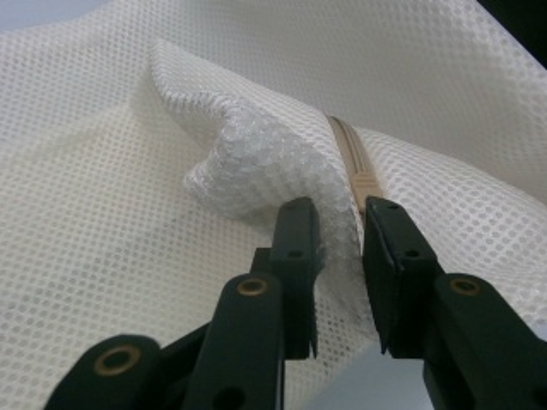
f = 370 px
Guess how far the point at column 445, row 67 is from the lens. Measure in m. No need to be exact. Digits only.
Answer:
0.18
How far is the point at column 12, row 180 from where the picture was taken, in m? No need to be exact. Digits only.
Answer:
0.21
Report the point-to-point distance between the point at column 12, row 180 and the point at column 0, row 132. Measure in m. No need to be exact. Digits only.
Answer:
0.03
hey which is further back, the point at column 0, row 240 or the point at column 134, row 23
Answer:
point at column 134, row 23
